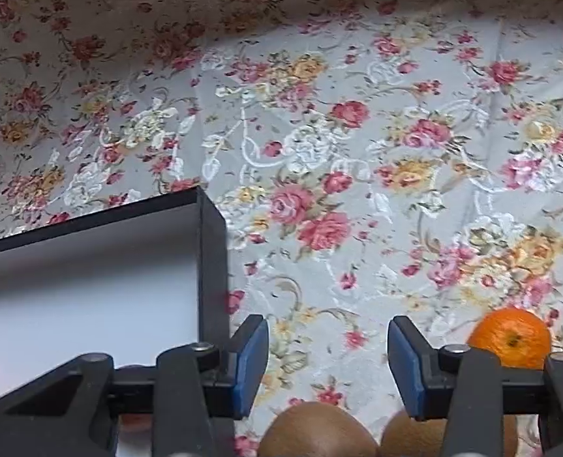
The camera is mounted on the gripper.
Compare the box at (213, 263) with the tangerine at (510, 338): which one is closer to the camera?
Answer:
Of the box at (213, 263) and the tangerine at (510, 338), the one in front from the camera's view is the tangerine.
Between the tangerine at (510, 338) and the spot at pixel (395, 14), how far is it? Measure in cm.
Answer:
The segment joining the spot at pixel (395, 14) and the tangerine at (510, 338) has a length of 27.8 centimetres.
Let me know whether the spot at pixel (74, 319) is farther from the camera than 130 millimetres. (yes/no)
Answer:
Yes.
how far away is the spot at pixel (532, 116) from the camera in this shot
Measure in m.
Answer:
The z-distance from the camera to the spot at pixel (532, 116) is 0.271 metres.
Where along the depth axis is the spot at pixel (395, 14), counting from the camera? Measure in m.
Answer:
Seen from the camera, the spot at pixel (395, 14) lies at a depth of 0.357 metres.
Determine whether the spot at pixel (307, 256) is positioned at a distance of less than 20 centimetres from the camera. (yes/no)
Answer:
No.
